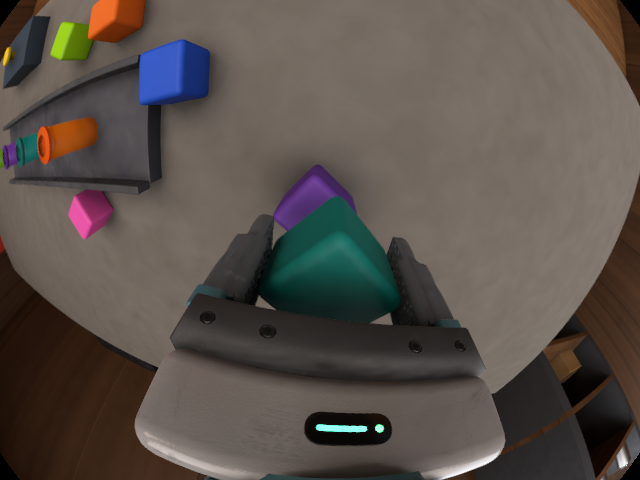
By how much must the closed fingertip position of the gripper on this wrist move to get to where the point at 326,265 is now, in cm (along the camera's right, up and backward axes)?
(-0.5, -0.8, 5.8)

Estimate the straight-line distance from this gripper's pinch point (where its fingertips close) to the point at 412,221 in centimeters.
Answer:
13.7

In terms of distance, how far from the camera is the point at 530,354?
1.390ft

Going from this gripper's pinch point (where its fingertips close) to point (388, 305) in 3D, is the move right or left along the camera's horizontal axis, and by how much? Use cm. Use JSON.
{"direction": "right", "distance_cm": 2.6}

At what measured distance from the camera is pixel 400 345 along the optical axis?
0.060 metres

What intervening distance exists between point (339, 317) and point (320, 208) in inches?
2.37

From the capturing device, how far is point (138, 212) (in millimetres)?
255

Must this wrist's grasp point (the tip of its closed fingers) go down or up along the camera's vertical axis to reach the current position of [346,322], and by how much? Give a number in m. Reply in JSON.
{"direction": "down", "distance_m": 0.022}

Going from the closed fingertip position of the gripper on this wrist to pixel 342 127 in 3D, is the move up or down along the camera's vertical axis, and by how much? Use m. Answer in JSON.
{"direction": "up", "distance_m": 0.110}

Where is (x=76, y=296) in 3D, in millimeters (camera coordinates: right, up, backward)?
(-719, -167, -395)

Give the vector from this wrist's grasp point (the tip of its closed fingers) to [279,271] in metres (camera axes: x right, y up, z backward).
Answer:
(-0.026, -0.011, 0.051)

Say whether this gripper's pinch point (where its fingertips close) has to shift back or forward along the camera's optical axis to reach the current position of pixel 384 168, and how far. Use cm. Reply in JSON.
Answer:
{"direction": "forward", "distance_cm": 6.7}

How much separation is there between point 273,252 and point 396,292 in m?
0.070

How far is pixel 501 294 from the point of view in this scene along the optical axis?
300 millimetres

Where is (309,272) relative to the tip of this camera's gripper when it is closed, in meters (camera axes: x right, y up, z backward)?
(-0.012, -0.011, 0.056)

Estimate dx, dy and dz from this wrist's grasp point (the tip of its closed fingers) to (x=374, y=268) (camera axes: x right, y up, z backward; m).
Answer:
(0.016, -0.010, 0.055)

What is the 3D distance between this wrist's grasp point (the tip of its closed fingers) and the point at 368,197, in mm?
105

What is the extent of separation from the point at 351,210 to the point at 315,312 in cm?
5.9

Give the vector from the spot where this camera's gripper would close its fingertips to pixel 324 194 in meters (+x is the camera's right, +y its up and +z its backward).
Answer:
(-0.004, 0.039, -0.027)

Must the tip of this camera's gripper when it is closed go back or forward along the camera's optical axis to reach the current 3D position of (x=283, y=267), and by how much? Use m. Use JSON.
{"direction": "back", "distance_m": 0.051}
